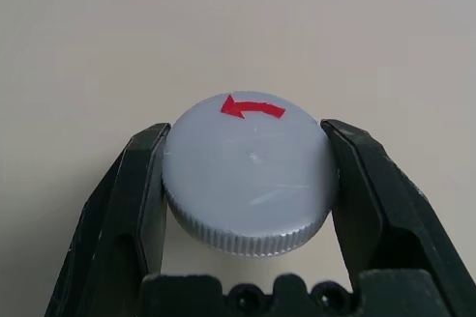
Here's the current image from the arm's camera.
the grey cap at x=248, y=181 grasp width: 1.9in
